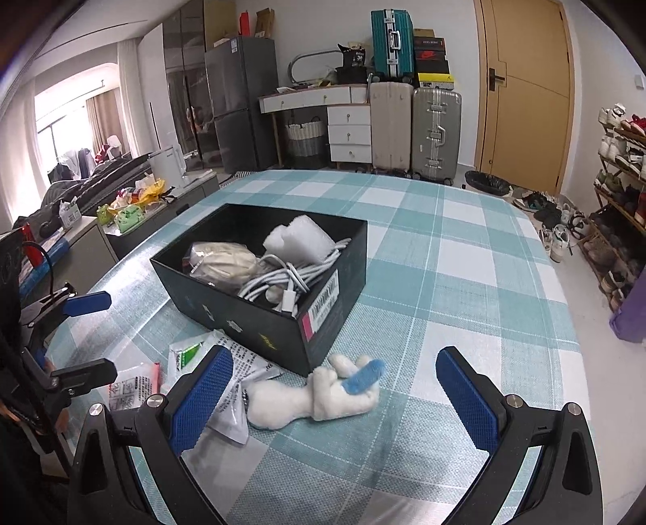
**Does the gap between the lens and point <319, 457> exceed 0.3 m? (Y/N)**
N

**distance camera point <125, 261>
(in meters)**
Approx. 0.329 m

**Where along the depth axis is the plush toy at <319, 398>, counting from the camera? (in meters)**
Approx. 0.140 m

**is point <283, 283> nearer to camera compared to point <472, 275>
(Y/N)**
Y

**Range to point <440, 408>? (in meters)**
Approx. 0.151 m

**Checking: how far is point <482, 392> from the plush toy at <319, 398>? (in meters)**
Approx. 0.099 m

**What is the depth value of point <307, 361>? (in meters)**
Approx. 0.160 m

